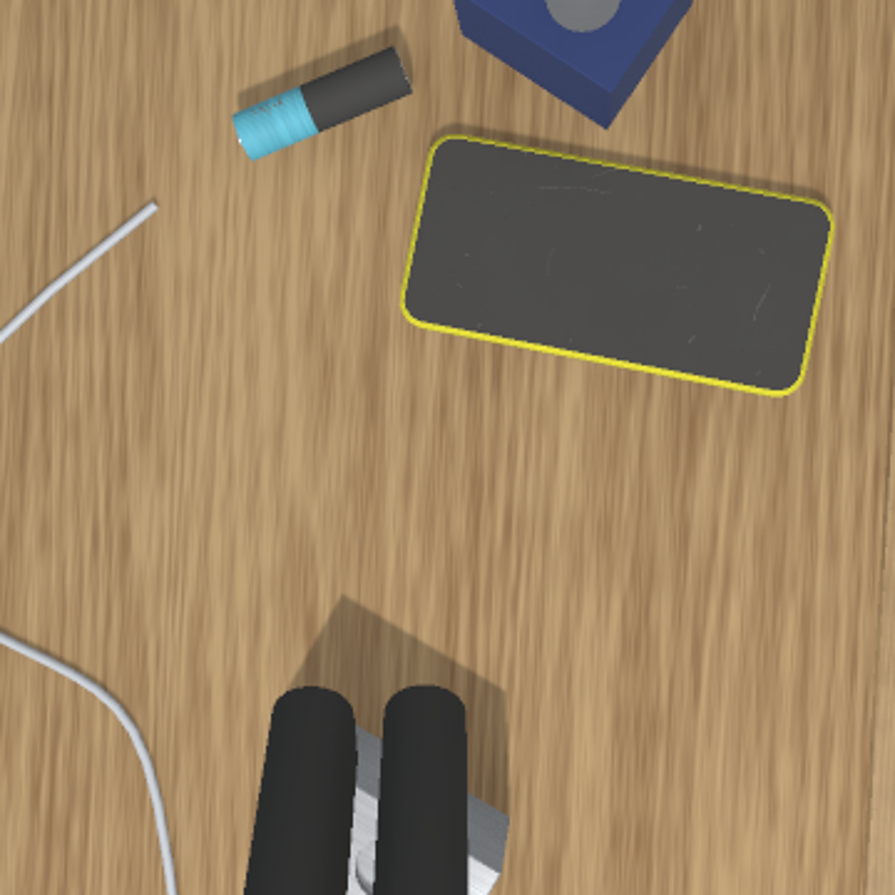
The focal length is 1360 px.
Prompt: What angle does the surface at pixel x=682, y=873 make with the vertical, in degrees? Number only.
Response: 90

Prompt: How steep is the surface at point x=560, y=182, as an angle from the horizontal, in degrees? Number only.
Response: 0

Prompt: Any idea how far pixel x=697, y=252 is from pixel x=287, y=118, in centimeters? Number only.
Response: 16

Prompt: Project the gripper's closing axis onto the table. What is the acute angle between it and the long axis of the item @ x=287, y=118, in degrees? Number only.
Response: 21

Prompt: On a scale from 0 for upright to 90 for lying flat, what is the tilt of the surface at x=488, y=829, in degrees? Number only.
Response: 0

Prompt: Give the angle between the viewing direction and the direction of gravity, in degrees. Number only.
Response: 5

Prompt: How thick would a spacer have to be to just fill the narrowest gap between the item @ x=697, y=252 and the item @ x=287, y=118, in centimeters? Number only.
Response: 2

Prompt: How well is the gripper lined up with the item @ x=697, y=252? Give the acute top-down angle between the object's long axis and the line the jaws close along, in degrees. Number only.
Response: 12

